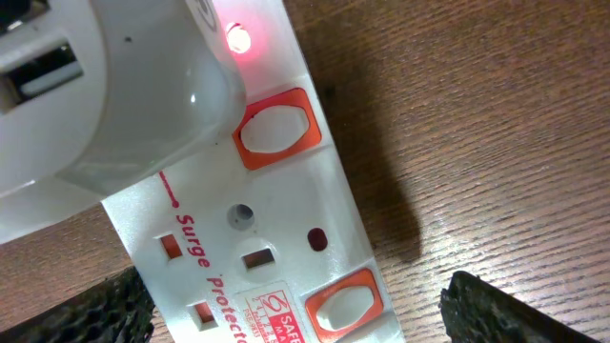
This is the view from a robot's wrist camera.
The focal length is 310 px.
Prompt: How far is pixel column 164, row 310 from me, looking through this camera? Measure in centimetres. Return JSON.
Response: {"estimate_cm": 9.4}

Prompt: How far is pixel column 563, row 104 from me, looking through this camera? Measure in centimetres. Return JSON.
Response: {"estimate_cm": 9.6}

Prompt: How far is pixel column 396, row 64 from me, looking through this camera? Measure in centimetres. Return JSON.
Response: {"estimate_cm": 9.6}

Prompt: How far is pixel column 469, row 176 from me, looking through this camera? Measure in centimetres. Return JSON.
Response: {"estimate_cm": 10.3}

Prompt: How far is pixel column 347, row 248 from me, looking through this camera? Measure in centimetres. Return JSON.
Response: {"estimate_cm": 8.9}

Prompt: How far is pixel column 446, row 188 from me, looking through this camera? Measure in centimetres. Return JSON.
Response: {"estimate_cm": 10.4}

